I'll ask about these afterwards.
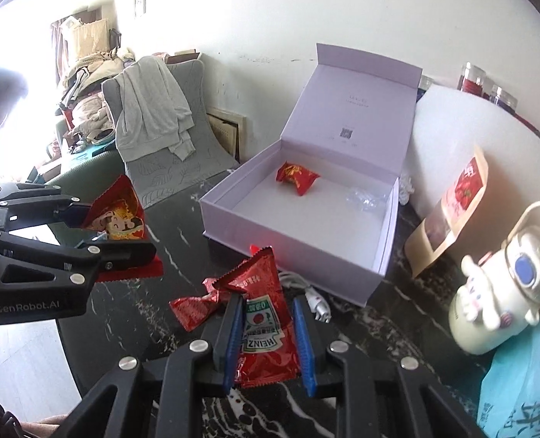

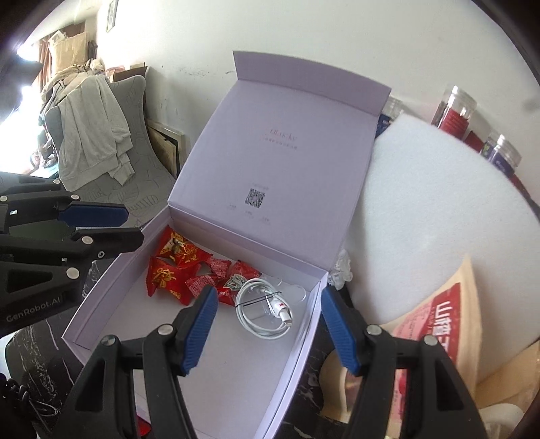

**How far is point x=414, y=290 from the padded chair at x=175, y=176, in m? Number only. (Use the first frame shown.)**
0.865

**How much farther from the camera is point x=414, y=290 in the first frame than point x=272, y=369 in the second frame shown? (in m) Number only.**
0.064

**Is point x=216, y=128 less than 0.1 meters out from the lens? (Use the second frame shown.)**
no

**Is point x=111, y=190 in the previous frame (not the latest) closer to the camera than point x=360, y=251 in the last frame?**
yes

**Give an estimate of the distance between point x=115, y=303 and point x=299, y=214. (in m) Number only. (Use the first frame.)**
0.277

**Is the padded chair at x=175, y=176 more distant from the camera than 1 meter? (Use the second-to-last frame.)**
no

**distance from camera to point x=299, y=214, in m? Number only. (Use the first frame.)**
0.346

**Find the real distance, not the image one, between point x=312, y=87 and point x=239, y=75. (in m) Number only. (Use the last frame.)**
0.116

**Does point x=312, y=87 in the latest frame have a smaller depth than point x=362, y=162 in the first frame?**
yes

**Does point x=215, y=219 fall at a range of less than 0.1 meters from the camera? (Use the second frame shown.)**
no

